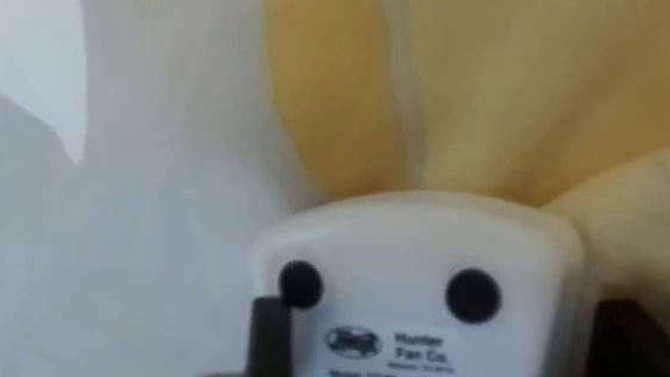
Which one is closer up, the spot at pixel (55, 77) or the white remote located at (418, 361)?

That would be the white remote located at (418, 361).

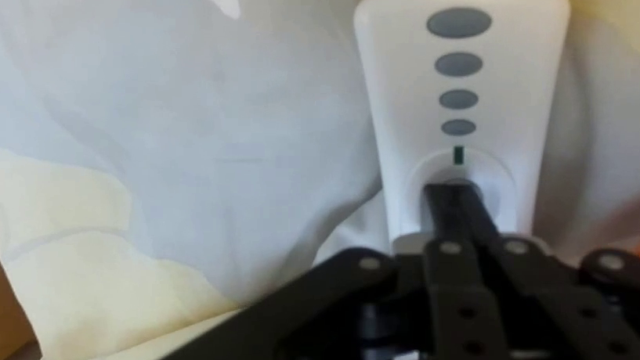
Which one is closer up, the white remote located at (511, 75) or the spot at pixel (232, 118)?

That would be the white remote located at (511, 75).

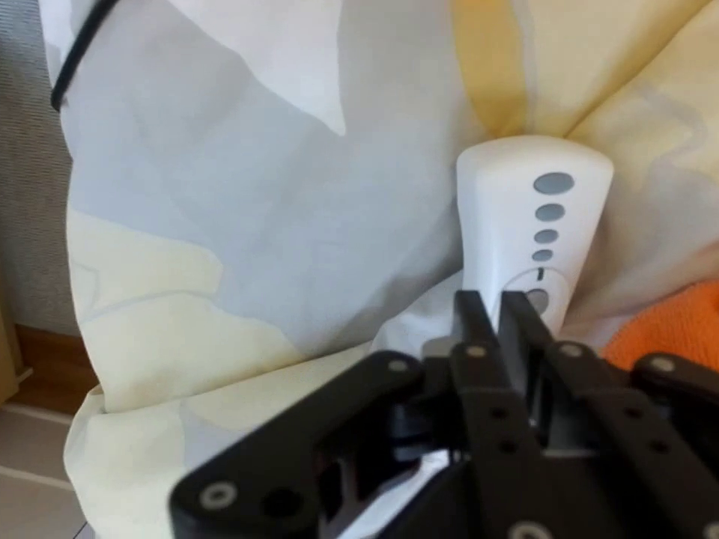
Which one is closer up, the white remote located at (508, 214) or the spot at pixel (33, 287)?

That would be the white remote located at (508, 214).

